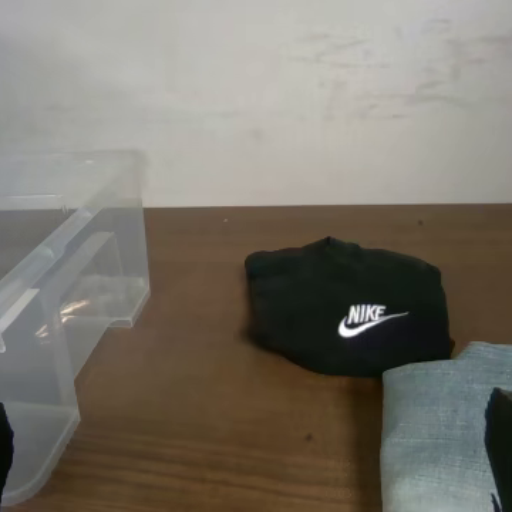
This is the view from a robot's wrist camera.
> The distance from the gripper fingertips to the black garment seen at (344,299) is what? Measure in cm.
28.7 cm away.
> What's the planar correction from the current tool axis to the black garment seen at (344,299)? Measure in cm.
It's 9.0 cm to the right and 11.4 cm down.
